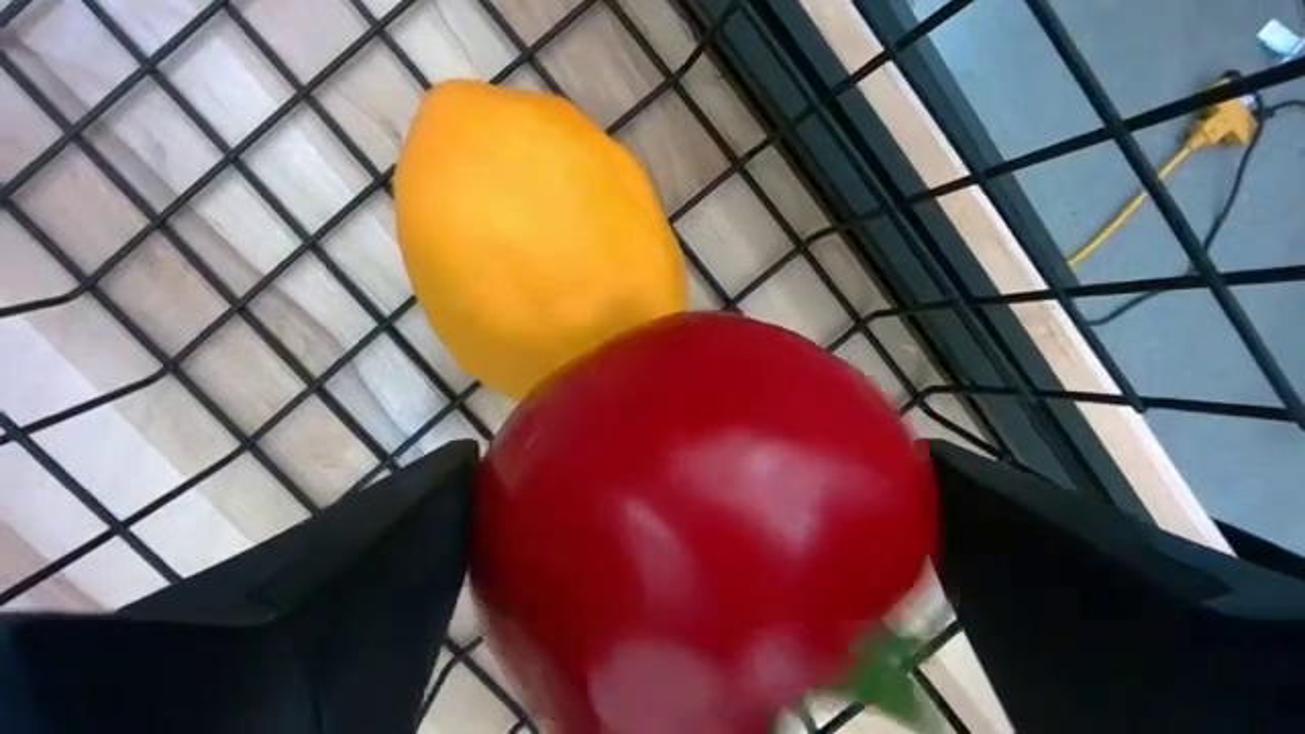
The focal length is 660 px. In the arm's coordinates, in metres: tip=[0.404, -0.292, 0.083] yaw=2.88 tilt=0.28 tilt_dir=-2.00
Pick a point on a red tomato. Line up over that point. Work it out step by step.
Red tomato: pixel (708, 502)
Going straight down, the gripper lands at: (711, 474)
Error right in the picture ≈ -0.005 m
Error up in the picture ≈ 0.005 m, after correcting for the viewing angle (in raw pixels, the point is below the landing spot)
Picture right, in the arm's axes = (cos(yaw), sin(yaw)) = (cos(2.88), sin(2.88)) = (-0.966, 0.259)
Picture up, in the arm's axes = (-sin(yaw), cos(yaw)) = (-0.259, -0.966)
Move = error right × picture right + error up × picture up = -0.005 × (-0.966, 0.259) + 0.005 × (-0.259, -0.966) = (0.004, -0.006) m
Goal = tip + move = (0.404, -0.292) + (0.004, -0.006) = (0.408, -0.298) m
Distance to move = √(0.004² + (-0.006)²) = 0.007 m
Lined up already (within 0.02 m)? 0.007 < 0.02, so yes
